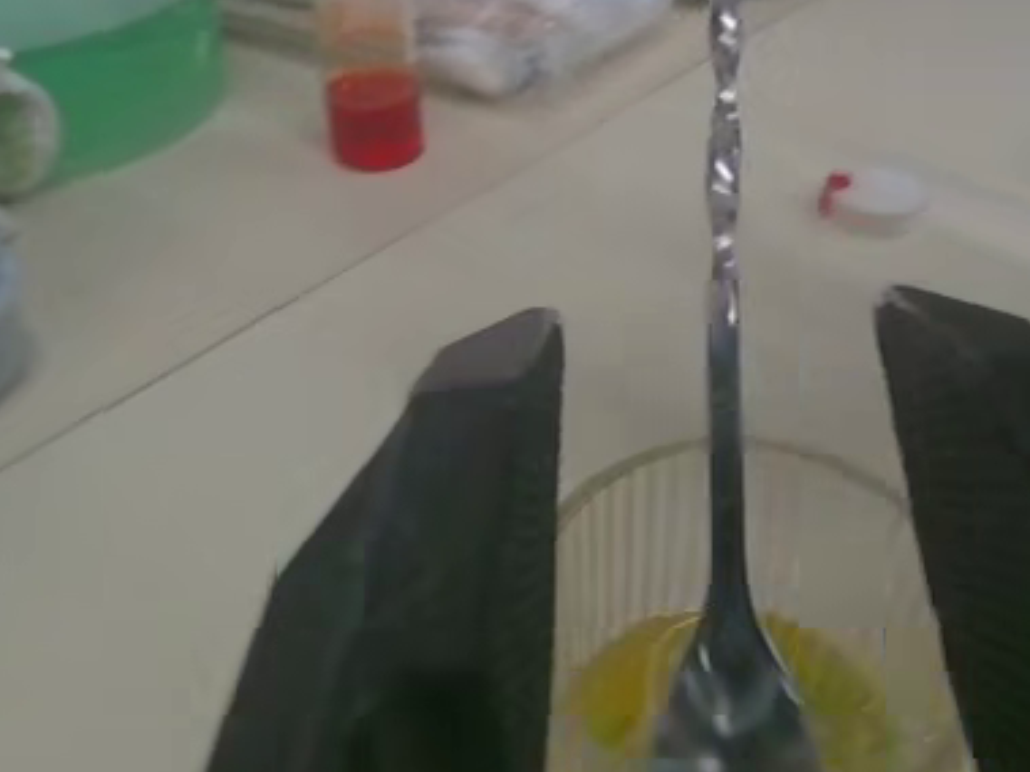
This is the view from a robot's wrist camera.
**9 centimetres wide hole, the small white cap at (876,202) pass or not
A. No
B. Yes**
B.

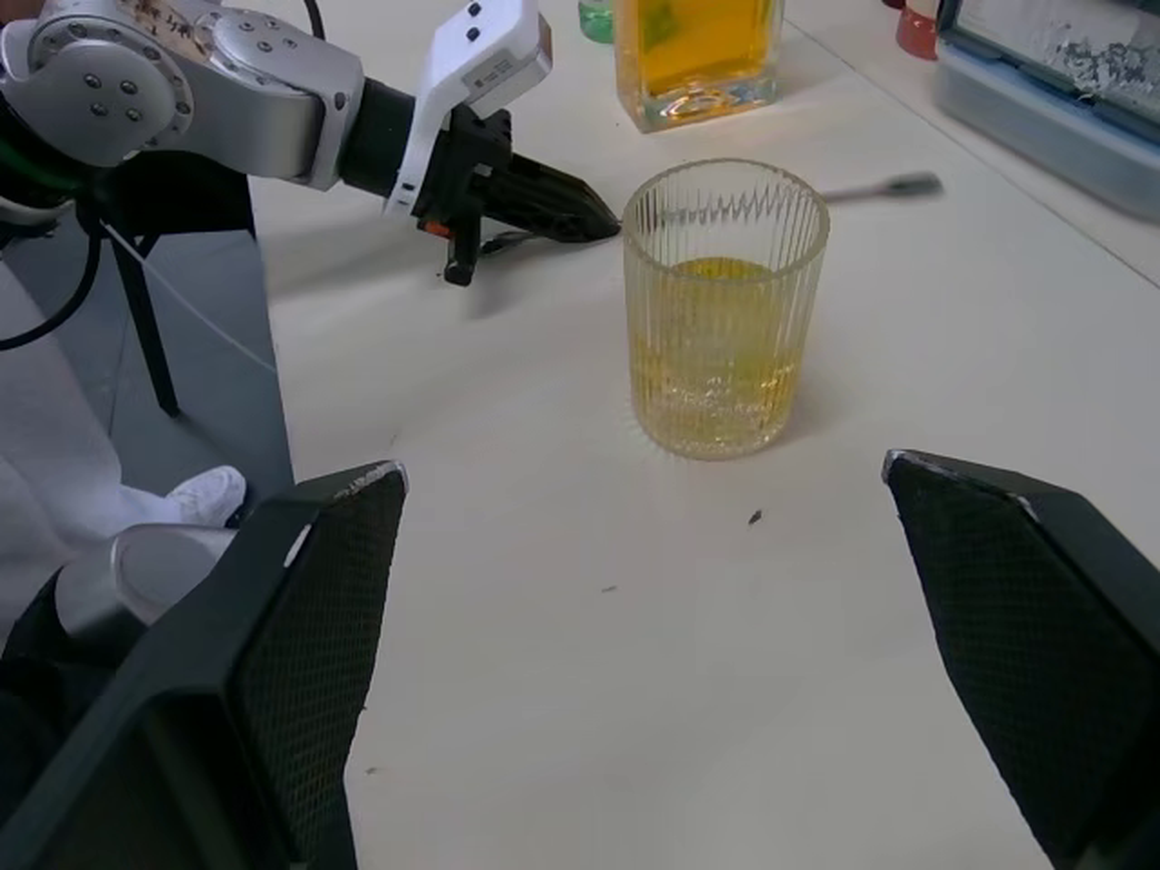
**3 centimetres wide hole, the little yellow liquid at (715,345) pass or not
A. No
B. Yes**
A.

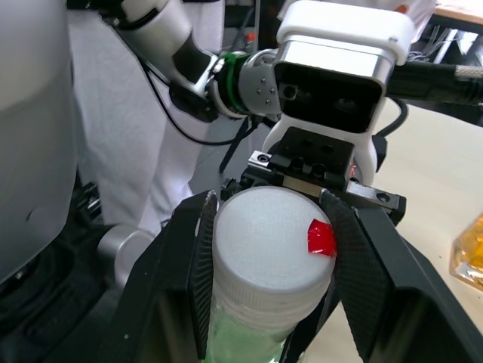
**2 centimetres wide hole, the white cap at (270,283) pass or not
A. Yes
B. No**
B.

